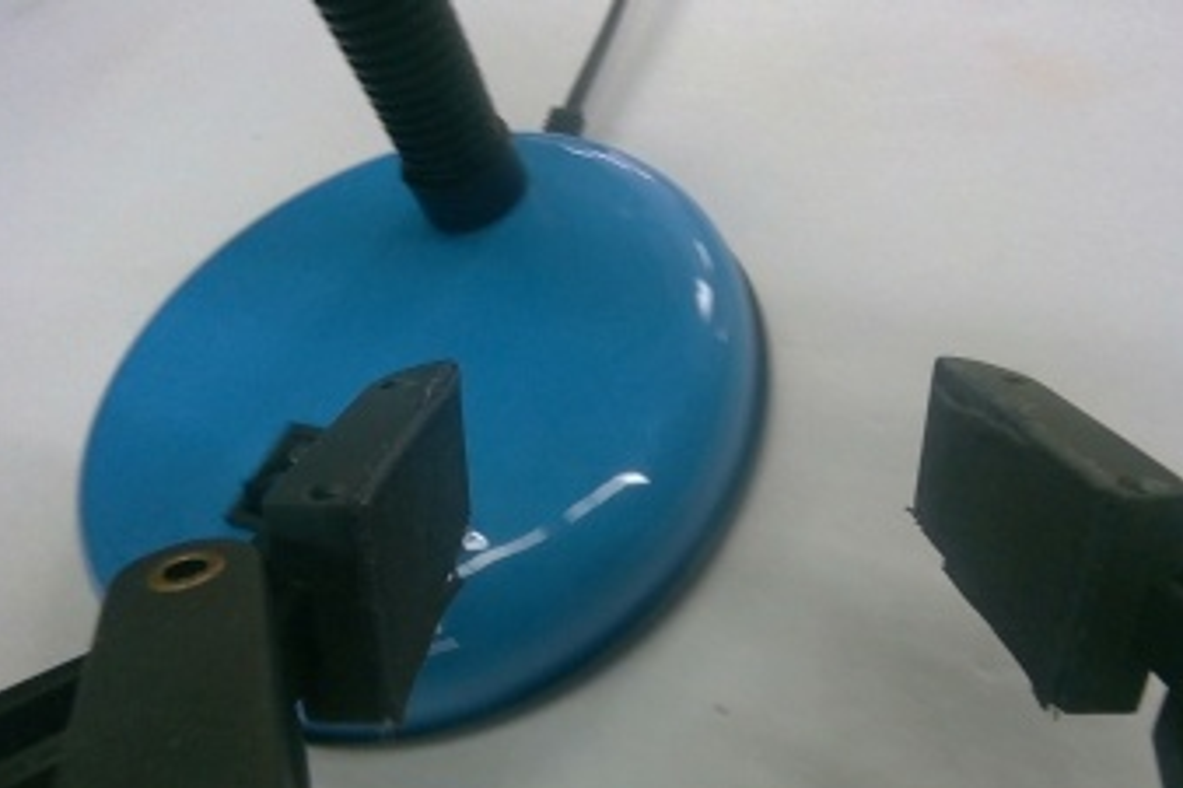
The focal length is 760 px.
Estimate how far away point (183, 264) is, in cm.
22.1
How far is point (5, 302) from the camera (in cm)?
22.8
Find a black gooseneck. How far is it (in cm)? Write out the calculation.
Position in the image: (425, 106)
Endpoints: (382, 122), (479, 72)
Size in the image = √((479 − 382)² + (122 − 72)²) = 109 px
Actual size ≈ 2.1 cm
Distance from the camera = focal length × actual size / size in the image = 760 × 2.1 / 109 = 14.6 cm
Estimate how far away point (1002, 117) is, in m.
0.186
